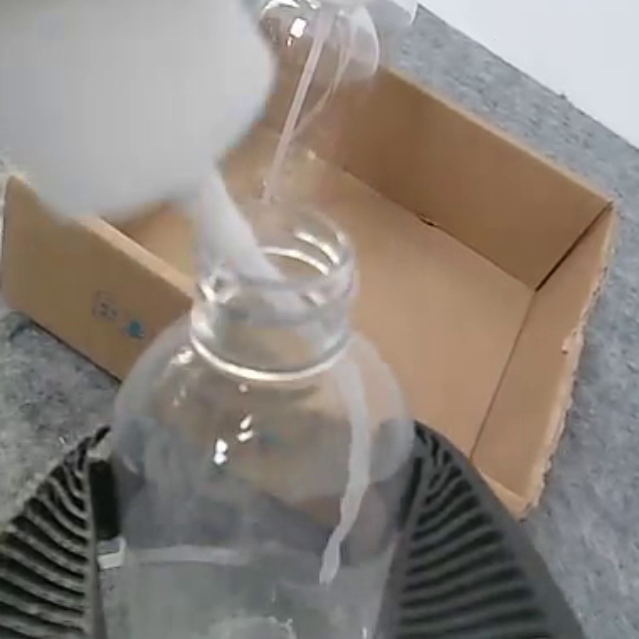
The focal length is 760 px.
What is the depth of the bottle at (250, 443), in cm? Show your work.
Real size ≈ 4.6 cm
Edges: (113, 443), (411, 443)
Size in the image = 411 − 113 = 298 px
Distance from the camera = focal length × real size / size in the image = 760 × 4.6 / 298 = 11.7 cm
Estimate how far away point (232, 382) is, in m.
0.107
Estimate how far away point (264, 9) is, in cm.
22.1
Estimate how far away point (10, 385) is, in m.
0.217
